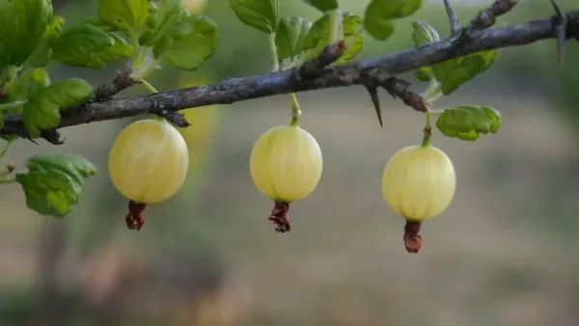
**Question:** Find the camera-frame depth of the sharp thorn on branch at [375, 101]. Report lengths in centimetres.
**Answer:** 21.3 cm

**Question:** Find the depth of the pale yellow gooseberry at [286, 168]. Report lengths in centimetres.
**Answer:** 22.0 cm

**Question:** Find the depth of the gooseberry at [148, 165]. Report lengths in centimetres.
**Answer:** 21.8 cm

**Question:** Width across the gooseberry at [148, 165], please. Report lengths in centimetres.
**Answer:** 1.7 cm

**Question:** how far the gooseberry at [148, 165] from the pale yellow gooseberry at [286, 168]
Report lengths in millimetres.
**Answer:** 30 mm

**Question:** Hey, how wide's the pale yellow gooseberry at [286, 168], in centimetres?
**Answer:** 1.6 cm

